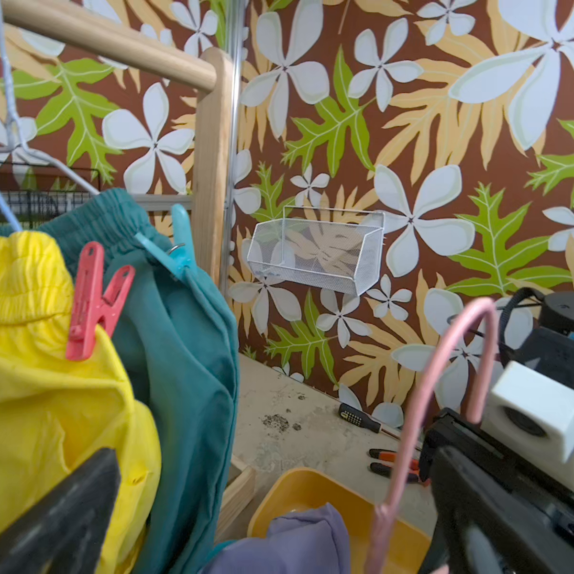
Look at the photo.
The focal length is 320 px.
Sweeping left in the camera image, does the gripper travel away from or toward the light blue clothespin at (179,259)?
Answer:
toward
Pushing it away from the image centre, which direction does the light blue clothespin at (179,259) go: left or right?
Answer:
left
